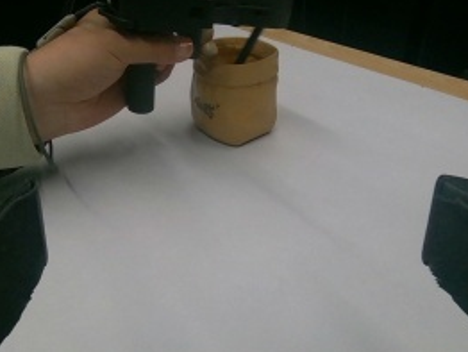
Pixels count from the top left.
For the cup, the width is 3 inches.
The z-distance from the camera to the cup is 13 inches.
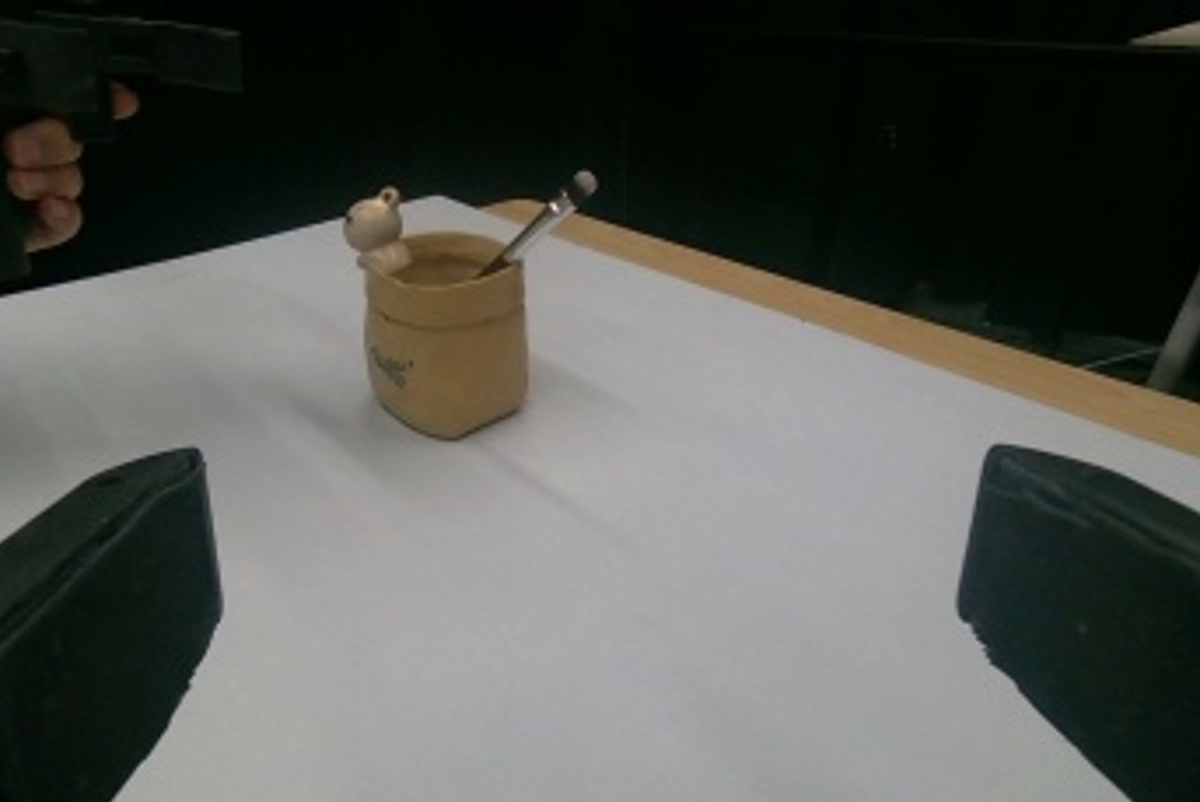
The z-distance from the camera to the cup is 13 inches.
